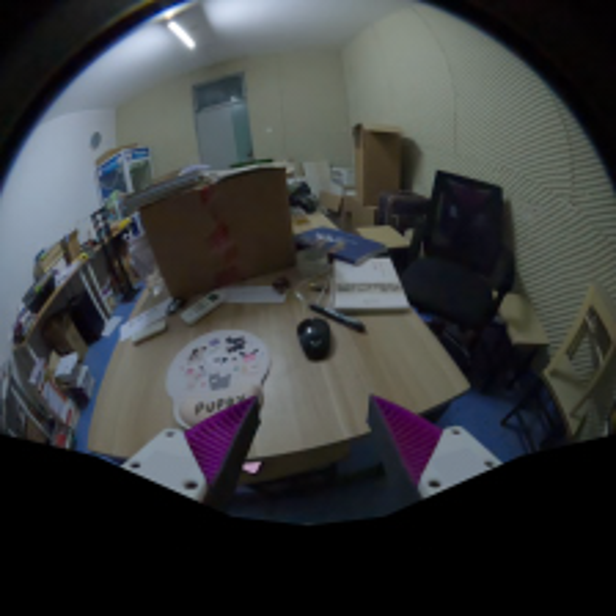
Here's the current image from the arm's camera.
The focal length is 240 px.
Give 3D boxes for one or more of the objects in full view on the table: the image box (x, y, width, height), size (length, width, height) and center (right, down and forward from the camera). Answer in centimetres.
- black computer mouse: [297, 319, 33, 41]; [7.2, 6.3, 3.7]; [0.9, 6.4, 46.7] cm

